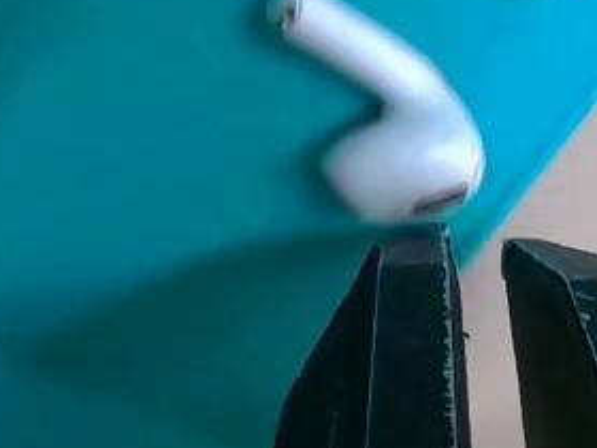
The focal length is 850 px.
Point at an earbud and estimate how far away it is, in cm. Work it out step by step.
Position in the image: (412, 165)
Endpoints: (355, 8), (422, 215)
Span in pixels = sqrt((422 - 355)^2 + (215 - 8)^2) = 218 px
Physical span ≈ 2.3 cm
Distance = focal length * physical span / span in pixels = 850 * 2.3 / 218 = 9.0 cm
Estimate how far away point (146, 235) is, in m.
0.089
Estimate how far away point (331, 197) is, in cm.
9.7
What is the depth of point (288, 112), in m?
0.090
